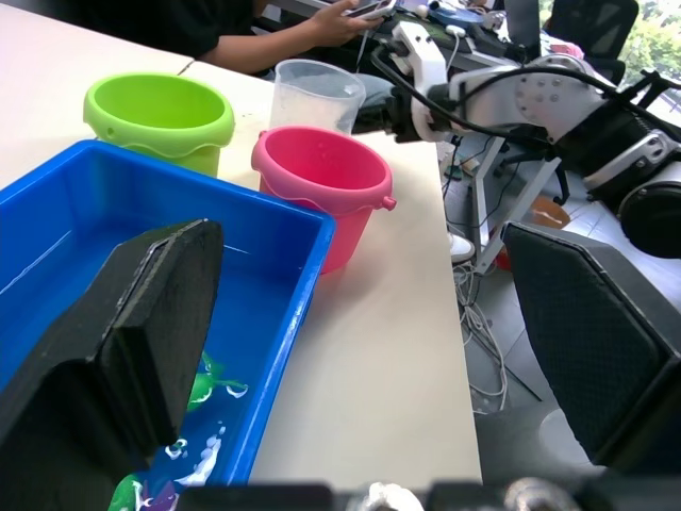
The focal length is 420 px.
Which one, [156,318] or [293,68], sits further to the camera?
[293,68]

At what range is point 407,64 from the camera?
1.397ft

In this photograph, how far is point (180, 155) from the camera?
0.321 metres

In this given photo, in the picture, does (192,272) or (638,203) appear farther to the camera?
(638,203)

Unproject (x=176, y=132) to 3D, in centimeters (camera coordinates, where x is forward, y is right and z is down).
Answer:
(31.4, -12.4, -9.1)

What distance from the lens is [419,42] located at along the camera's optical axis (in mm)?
414

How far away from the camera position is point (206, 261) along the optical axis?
8.6 centimetres

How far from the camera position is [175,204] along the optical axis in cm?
31.9

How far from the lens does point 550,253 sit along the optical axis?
8.1 centimetres

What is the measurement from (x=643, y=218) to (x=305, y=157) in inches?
11.24

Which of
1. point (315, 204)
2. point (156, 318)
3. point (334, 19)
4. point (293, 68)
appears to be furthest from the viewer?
point (334, 19)

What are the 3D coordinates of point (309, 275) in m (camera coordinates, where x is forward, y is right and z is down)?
(0.256, -0.019, 0.013)

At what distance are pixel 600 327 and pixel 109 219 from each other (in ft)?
1.143

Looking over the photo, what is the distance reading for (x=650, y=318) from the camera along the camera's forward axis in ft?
0.197

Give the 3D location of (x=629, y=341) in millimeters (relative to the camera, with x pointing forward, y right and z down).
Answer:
(62, 43, 13)

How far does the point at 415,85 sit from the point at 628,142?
197 millimetres

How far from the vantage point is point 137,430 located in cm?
6.4

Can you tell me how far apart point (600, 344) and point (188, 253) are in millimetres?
71

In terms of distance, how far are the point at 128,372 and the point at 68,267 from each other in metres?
0.286

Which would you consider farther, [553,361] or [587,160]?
[587,160]

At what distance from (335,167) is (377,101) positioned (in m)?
0.130

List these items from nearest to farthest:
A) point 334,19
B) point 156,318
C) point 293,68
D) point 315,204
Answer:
1. point 156,318
2. point 315,204
3. point 293,68
4. point 334,19

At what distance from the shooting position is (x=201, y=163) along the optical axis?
343 mm
